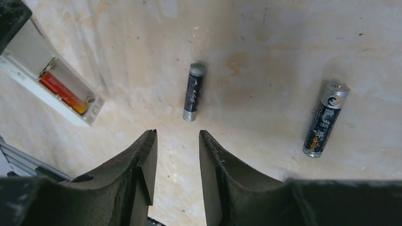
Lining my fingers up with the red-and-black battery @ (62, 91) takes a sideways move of 86 mm left.
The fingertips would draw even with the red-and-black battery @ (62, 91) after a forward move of 34 mm.
